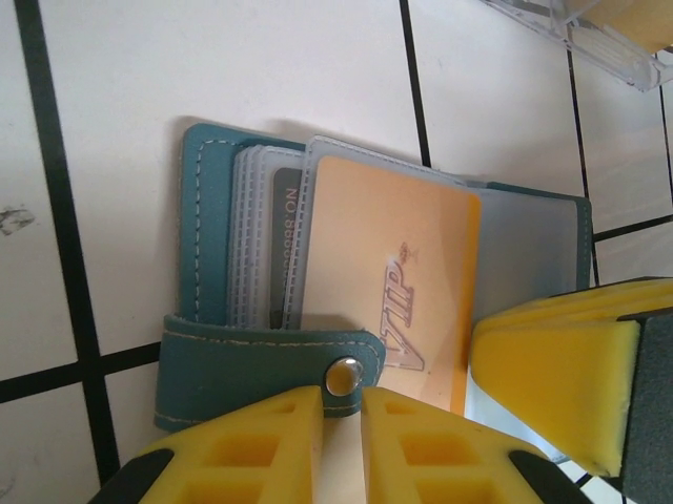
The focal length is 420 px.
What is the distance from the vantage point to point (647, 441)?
83mm

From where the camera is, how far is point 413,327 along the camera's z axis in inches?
4.20

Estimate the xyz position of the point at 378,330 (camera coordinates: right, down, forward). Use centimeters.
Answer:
(1.1, 1.8, 10.1)

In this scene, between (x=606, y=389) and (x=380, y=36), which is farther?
(x=380, y=36)

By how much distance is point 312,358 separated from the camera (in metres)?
0.09

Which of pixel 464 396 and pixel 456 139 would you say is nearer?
pixel 464 396

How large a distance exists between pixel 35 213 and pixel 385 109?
0.09 m

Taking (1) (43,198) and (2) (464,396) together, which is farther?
(2) (464,396)

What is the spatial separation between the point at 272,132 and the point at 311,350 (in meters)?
0.05

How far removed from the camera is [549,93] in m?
0.17

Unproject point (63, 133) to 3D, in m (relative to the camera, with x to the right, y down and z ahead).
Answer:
(-0.053, -0.023, 0.080)

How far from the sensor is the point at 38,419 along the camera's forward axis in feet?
0.25

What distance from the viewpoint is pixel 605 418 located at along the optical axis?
85mm

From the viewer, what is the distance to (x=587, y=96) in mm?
191

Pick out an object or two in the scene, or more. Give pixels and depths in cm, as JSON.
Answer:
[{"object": "teal card holder", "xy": [205, 210], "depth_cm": 8.9}, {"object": "orange VIP credit card", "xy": [389, 252], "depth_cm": 10.4}]

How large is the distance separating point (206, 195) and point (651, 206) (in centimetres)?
24.2

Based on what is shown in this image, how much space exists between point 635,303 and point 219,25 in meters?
0.12

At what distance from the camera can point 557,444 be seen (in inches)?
3.69
